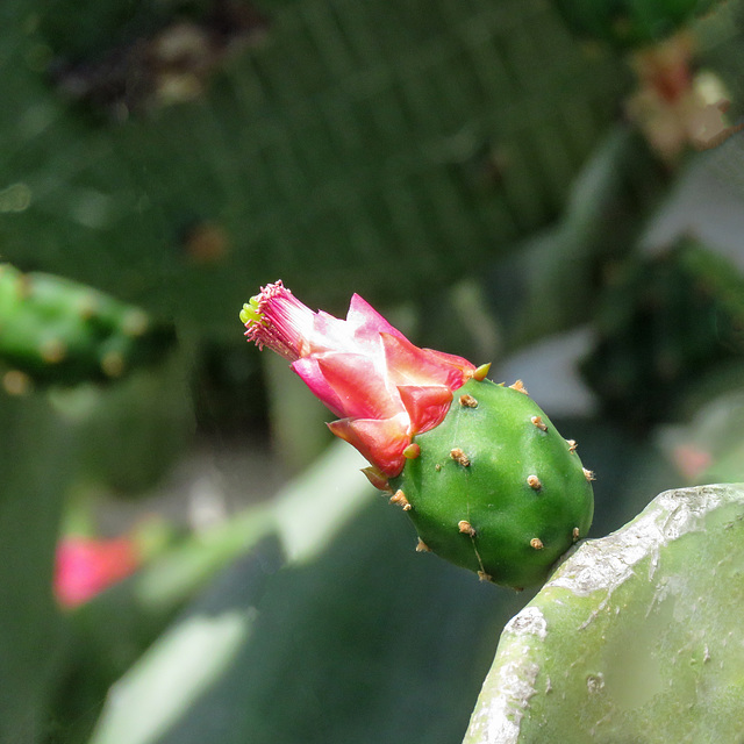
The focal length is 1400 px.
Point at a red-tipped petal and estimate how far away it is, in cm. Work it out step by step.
Position in the image: (422, 364)
Edges: (385, 353), (466, 378)
Size in pixels = √((466 − 385)² + (378 − 353)²) = 85 px
True size ≈ 1.6 cm
Distance from the camera = focal length × true size ÷ size in pixels = 1400 × 1.6 ÷ 85 = 26.4 cm
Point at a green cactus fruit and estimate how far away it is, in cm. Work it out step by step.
Position in the image: (495, 486)
Edges: (451, 405), (546, 574)
Size in pixels = √((546 − 451)² + (574 − 405)²) = 194 px
True size ≈ 3.5 cm
Distance from the camera = focal length × true size ÷ size in pixels = 1400 × 3.5 ÷ 194 = 25.3 cm
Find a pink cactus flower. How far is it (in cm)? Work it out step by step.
Position in the image: (359, 372)
Edges: (252, 298), (434, 426)
Size in pixels = √((434 − 252)² + (426 − 298)²) = 223 px
True size ≈ 4.1 cm
Distance from the camera = focal length × true size ÷ size in pixels = 1400 × 4.1 ÷ 223 = 25.7 cm
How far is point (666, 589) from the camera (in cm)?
24.2
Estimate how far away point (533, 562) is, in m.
0.254
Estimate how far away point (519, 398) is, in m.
0.256
